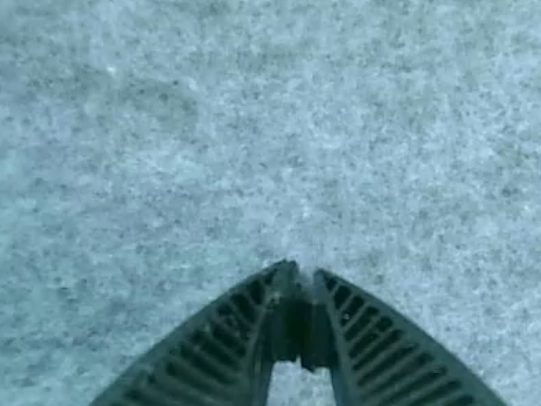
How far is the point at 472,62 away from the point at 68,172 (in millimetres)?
99

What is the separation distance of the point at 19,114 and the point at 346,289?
3.42 inches

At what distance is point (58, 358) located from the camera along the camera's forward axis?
0.468 ft

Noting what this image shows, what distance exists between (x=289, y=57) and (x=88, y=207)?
58 millimetres

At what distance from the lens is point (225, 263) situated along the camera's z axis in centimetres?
14.3

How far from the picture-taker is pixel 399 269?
0.14 metres

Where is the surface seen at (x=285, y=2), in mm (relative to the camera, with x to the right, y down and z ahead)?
(4, -50, 151)

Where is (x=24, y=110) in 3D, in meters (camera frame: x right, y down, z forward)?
(-0.056, -0.021, 0.150)

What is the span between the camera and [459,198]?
143mm

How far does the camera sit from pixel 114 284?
14.4 centimetres

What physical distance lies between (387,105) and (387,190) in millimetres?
21

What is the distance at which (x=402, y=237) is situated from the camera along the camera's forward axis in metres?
0.14

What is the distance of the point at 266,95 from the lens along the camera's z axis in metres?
0.15

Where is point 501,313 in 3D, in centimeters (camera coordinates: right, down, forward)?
(5.3, 2.6, 14.0)

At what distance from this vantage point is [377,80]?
0.15m

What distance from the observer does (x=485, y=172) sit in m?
0.14

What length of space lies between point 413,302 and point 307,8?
75mm

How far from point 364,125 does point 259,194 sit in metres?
0.03
